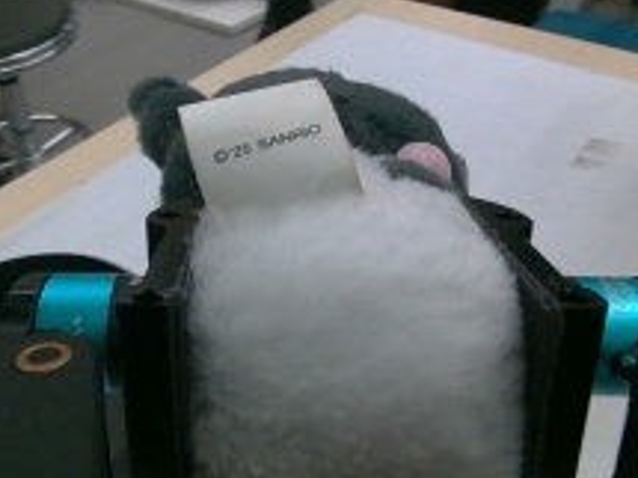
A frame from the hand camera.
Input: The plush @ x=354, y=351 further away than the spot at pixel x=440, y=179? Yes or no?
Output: no
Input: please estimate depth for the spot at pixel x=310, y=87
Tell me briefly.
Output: Looking through the camera, the spot at pixel x=310, y=87 is about 9.2 cm away.
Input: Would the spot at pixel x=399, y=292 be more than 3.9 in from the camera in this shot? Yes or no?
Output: no
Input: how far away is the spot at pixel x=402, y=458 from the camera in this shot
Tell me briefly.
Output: Relative to the camera, the spot at pixel x=402, y=458 sits at a depth of 7.5 cm.
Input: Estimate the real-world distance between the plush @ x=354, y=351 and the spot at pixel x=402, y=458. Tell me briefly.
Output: The Euclidean distance from the plush @ x=354, y=351 to the spot at pixel x=402, y=458 measures 1.3 cm.
